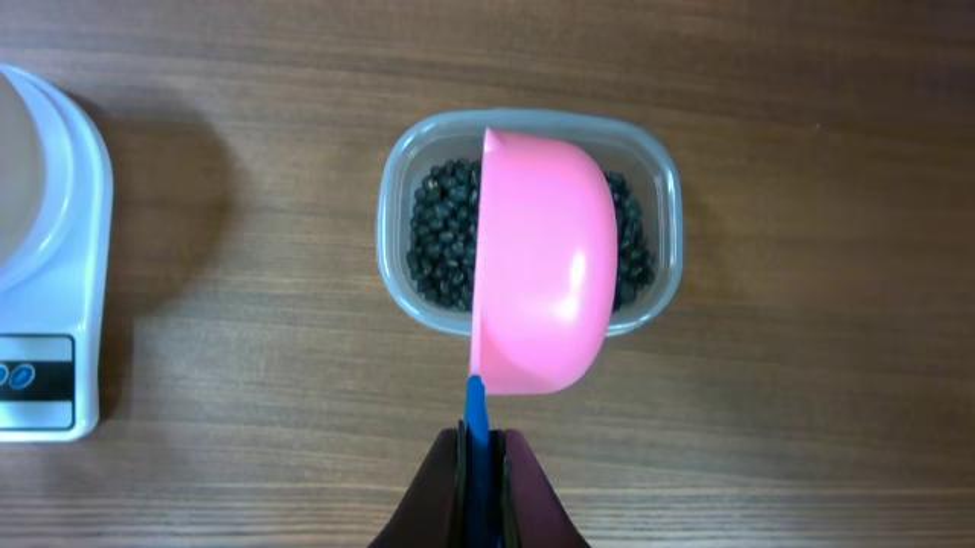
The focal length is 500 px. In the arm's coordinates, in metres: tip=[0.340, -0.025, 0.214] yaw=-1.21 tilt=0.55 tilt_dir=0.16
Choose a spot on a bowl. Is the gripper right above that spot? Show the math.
Bowl: at (445, 137)
Spot straight below the gripper: (442, 365)
Offset right in the image ≈ -0.003 m
Offset up in the image ≈ 0.126 m
Image right, in the arm's axes = (cos(yaw), sin(yaw)) = (cos(-1.21), sin(-1.21)) = (0.353, -0.936)
Image up, in the arm's axes = (-sin(yaw), cos(yaw)) = (0.936, 0.353)
Move = offset right · image right + offset up · image up = -0.003 · (0.353, -0.936) + 0.126 · (0.936, 0.353) = (0.117, 0.047) m
Target = tip + move = (0.340, -0.025) + (0.117, 0.047) = (0.457, 0.022) m
Length of the move = √(0.117² + 0.047²) = 0.126 m
Lined up (within 0.02 m)? 0.126 ≥ 0.02, so no
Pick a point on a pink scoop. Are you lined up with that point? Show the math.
Pink scoop: at (546, 226)
Spot straight below the gripper: (442, 365)
Offset right in the image ≈ 0.014 m
Offset up in the image ≈ 0.046 m
Image right, in the arm's axes = (cos(yaw), sin(yaw)) = (cos(-1.21), sin(-1.21)) = (0.353, -0.936)
Image up, in the arm's axes = (-sin(yaw), cos(yaw)) = (0.936, 0.353)
Move = offset right · image right + offset up · image up = 0.014 · (0.353, -0.936) + 0.046 · (0.936, 0.353) = (0.048, 0.003) m
Target = tip + move = (0.340, -0.025) + (0.048, 0.003) = (0.388, -0.022) m
Length of the move = √(0.048² + 0.003²) = 0.048 m
Lined up (within 0.02 m)? 0.048 ≥ 0.02, so no
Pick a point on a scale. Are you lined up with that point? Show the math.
Scale: at (55, 168)
Spot straight below the gripper: (442, 365)
Offset right in the image ≈ -0.214 m
Offset up in the image ≈ 0.110 m
Image right, in the arm's axes = (cos(yaw), sin(yaw)) = (cos(-1.21), sin(-1.21)) = (0.353, -0.936)
Image up, in the arm's axes = (-sin(yaw), cos(yaw)) = (0.936, 0.353)
Move = offset right · image right + offset up · image up = -0.214 · (0.353, -0.936) + 0.110 · (0.936, 0.353) = (0.027, 0.239) m
Target = tip + move = (0.340, -0.025) + (0.027, 0.239) = (0.367, 0.214) m
Length of the move = √(0.027² + 0.239²) = 0.241 m
Lined up (within 0.02 m)? 0.241 ≥ 0.02, so no
